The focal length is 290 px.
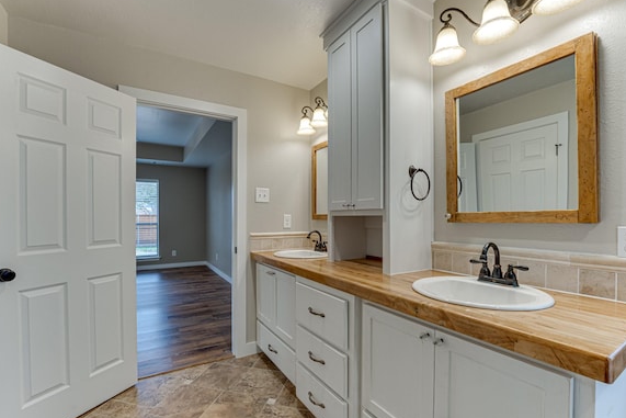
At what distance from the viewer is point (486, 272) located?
51.3 inches

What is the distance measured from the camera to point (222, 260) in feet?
19.0

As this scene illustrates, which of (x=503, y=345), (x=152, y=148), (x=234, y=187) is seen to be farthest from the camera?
(x=152, y=148)

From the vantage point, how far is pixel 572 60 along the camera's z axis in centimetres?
119

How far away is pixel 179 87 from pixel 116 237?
1236 mm

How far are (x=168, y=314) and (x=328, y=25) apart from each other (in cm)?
345

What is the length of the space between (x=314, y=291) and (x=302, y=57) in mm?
1813

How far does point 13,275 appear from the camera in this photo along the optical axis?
1.41m

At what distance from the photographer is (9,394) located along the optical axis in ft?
4.59

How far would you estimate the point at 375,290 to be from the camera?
1226 mm

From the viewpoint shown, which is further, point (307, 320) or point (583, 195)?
point (307, 320)

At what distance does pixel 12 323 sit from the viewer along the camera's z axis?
1.43 metres

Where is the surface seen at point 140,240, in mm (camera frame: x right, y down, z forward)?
(-3814, 716, 6381)

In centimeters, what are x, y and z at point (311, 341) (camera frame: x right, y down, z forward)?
(-1, 75, 162)

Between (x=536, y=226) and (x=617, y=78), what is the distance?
60cm

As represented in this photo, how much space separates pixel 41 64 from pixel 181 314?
9.23 ft

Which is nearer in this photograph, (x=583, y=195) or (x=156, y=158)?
(x=583, y=195)

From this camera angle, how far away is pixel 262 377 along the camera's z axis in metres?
2.12

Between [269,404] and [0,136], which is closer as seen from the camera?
[0,136]

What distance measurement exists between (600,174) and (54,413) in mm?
2851

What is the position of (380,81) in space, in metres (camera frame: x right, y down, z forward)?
(0.37, -0.69, 1.62)

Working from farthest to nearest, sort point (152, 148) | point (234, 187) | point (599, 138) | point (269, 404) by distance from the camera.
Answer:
1. point (152, 148)
2. point (234, 187)
3. point (269, 404)
4. point (599, 138)

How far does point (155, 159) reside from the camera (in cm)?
588
